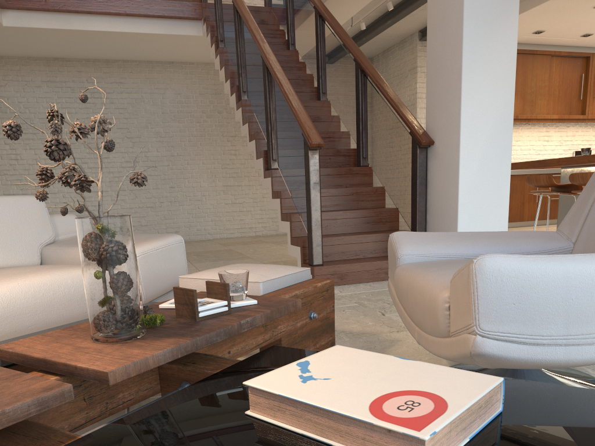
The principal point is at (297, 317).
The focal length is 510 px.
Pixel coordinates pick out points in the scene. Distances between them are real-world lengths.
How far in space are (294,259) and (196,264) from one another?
108 centimetres

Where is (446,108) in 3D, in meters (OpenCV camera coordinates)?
(1.08, -1.51, 3.65)

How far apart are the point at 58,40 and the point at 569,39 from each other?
293 inches

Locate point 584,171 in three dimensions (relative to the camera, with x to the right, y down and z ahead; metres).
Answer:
(2.86, -1.46, 5.04)

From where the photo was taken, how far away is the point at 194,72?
326 inches

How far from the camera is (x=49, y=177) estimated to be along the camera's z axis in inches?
50.4

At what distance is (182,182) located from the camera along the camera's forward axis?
8573mm

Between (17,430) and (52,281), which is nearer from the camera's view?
(17,430)

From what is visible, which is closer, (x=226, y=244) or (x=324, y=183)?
(x=324, y=183)

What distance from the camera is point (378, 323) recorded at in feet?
8.93

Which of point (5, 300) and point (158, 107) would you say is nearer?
point (5, 300)

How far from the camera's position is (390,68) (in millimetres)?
8602

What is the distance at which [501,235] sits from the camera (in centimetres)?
200

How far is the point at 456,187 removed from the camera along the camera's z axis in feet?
12.0

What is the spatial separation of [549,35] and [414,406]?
347 inches

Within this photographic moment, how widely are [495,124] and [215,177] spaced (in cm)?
594

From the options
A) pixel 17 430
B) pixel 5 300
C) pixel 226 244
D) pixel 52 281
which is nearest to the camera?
pixel 17 430

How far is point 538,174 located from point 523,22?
233cm

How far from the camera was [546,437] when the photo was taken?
71 cm

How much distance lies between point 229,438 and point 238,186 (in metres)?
8.56

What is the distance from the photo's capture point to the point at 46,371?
108cm

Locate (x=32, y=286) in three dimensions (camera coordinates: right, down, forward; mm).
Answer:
(-1014, -118, 1936)

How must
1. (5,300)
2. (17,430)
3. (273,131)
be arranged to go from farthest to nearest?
(273,131) > (5,300) > (17,430)
